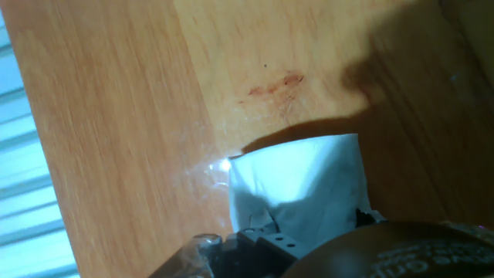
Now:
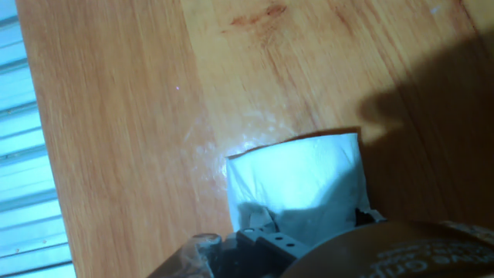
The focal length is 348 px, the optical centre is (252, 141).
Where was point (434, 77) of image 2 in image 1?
[456, 146]
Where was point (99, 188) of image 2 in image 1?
[122, 264]
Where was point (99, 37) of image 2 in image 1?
[113, 110]
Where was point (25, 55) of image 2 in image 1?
[35, 130]
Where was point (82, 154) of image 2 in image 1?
[103, 230]
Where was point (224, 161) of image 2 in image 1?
hidden
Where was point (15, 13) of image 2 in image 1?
[21, 85]
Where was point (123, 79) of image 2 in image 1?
[141, 152]
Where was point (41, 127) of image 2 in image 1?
[57, 203]
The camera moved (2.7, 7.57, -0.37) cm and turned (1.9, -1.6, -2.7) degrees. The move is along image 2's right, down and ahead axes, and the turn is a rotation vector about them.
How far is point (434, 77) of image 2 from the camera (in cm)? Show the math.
In image 1: (456, 146)
Lens distortion: small
Corrected for the turn = (456, 146) rotated by (-1.9, 1.6, 2.7) degrees = (469, 168)
Disparity in y = 168 - 77 = 91 px
Pixels from centre = 168 - 141 = 27 px
Depth = (focal length · move down - pixels from centre · move ahead) / disparity = (348 · 7.57 - 27 · (-0.37)) / 91 = (2634.36 - (-9.99)) / 91 = 2644.35 / 91 = 29.1 cm
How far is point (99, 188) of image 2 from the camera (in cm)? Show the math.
In image 1: (122, 264)
Lens distortion: small
Corrected for the turn = (122, 264) rotated by (-1.9, 1.6, 2.7) degrees = (126, 270)
Disparity in y = 270 - 188 = 82 px
Pixels from centre = 270 - 141 = 129 px
Depth = (focal length · move down - pixels from centre · move ahead) / disparity = (348 · 7.57 - 129 · (-0.37)) / 82 = (2634.36 - (-47.73)) / 82 = 2682.09 / 82 = 32.7 cm
